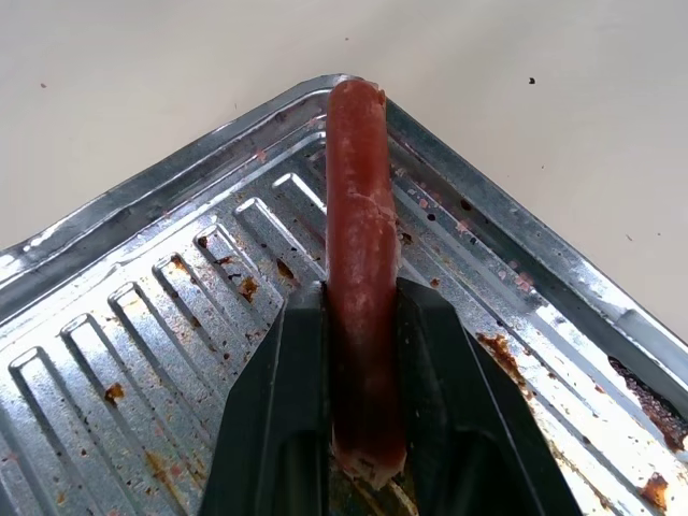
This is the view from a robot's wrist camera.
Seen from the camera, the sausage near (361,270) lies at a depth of 0.087 m.
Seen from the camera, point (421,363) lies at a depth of 0.067 m.
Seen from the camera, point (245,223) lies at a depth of 0.111 m.
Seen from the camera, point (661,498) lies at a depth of 0.086 m.
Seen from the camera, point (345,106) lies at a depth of 0.106 m.
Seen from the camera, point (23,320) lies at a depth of 0.102 m.
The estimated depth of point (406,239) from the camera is 0.106 m.
